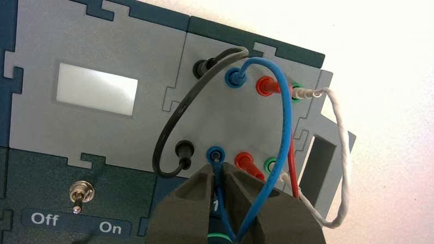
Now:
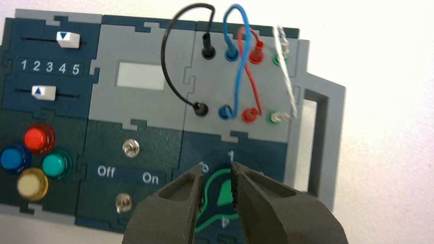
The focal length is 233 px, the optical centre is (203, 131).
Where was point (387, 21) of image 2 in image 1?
[396, 35]
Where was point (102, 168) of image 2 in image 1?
[38, 215]
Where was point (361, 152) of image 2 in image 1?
hidden
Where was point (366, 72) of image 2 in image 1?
[360, 91]
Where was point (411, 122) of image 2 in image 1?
[384, 147]
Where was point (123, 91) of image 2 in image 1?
[66, 111]
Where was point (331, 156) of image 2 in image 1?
[322, 209]
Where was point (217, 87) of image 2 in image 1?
[208, 120]
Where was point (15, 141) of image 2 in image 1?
out of view
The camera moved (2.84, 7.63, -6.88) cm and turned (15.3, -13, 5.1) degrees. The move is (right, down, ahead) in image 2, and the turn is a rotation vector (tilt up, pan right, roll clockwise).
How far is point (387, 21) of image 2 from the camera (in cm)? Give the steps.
Match in image 1: (396, 35)
Lens distortion: small
With the camera's turn undone = (396, 35) rotated by (-15.3, 13, -5.1) degrees = (472, 67)
Parallax in x = 472 − 387 = 85 px
Pixels from centre = 472 − 203 = 269 px
Depth = (focal length × move right − pixels from centre × move ahead) ÷ parallax = (233 × 2.84 − 269 × (-6.88)) ÷ 85 = (661.72 − (-1850.72)) ÷ 85 = 2512.44 ÷ 85 = 29.6 cm
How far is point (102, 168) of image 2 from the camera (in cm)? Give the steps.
Match in image 1: (38, 215)
Lens distortion: small
With the camera's turn undone = (38, 215) rotated by (-15.3, 13, -5.1) degrees = (101, 291)
Parallax in y = 291 − 168 = 123 px
Pixels from centre = 291 − 131 = 160 px
Depth = (focal length × move down − pixels from centre × move ahead) ÷ parallax = (233 × 7.63 − 160 × (-6.88)) ÷ 123 = (1777.79 − (-1100.8)) ÷ 123 = 2878.59 ÷ 123 = 23.4 cm
